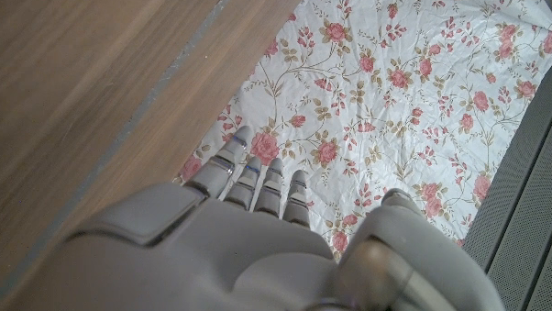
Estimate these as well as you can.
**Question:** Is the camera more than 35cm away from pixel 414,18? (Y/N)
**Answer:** Y.

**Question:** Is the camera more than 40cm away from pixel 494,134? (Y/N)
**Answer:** Y.

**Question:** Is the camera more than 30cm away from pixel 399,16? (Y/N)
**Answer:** Y.

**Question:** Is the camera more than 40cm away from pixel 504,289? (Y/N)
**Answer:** Y.

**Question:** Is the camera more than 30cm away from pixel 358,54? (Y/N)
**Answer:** Y.

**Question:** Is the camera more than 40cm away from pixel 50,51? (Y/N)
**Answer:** N.

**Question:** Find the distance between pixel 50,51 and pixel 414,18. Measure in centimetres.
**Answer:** 85.1cm.

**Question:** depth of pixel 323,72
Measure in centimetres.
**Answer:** 60.5cm.

